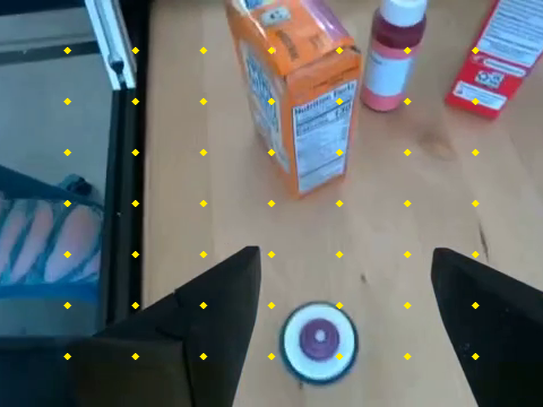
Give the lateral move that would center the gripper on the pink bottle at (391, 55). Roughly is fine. 39 mm to the right
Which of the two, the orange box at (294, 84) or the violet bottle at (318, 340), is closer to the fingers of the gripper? The violet bottle
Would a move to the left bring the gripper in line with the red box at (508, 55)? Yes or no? No
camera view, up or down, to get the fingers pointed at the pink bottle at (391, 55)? Up
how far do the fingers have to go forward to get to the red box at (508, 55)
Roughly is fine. 160 mm
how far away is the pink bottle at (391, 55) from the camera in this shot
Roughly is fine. 244 mm
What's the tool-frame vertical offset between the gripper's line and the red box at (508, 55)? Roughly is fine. 61 mm up
